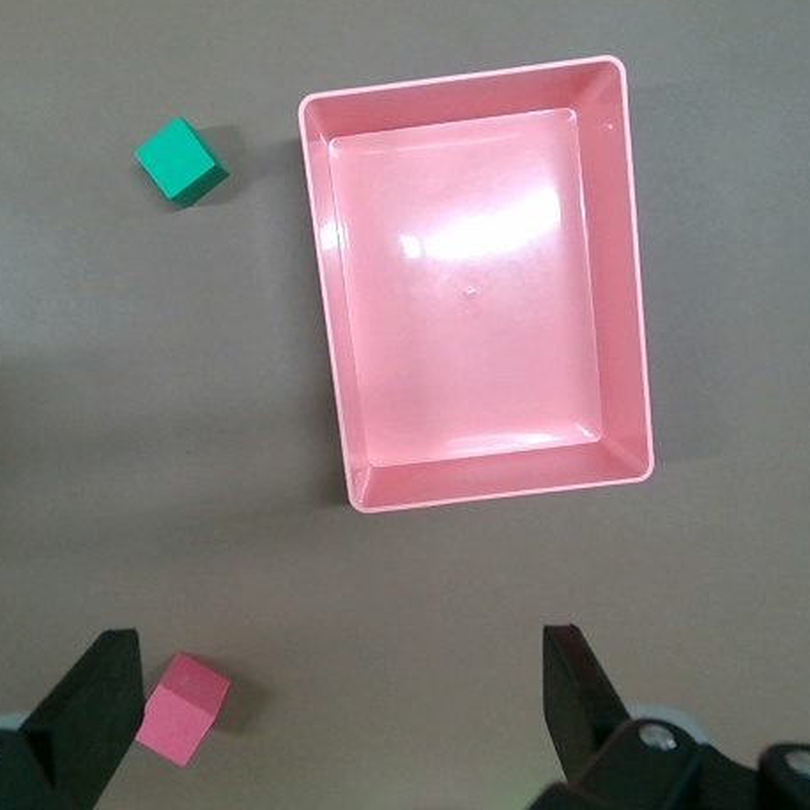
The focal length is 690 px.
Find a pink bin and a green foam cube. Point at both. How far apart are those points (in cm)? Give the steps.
Pink bin: at (473, 198), depth: about 60.5 cm
Green foam cube: at (177, 156), depth: about 55.7 cm
Offset in the image plane: about 24.8 cm
Depth offset = 60.5 - 55.7 = 4.8 cm
Distance = sqrt(offset in the image plane^2 + depth offset^2) = sqrt(24.8^2 + 4.8^2) = 25.3 cm
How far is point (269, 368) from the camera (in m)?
0.631
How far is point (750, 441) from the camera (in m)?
0.633
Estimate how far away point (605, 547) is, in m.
0.650
